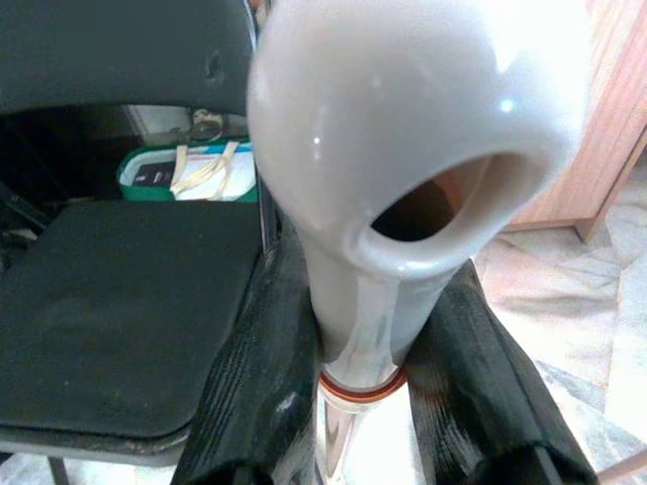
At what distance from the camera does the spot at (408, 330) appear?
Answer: 0.068 metres
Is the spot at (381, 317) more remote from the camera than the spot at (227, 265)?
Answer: no
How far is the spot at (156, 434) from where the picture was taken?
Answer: 0.417 metres
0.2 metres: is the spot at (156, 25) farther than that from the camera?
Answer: yes
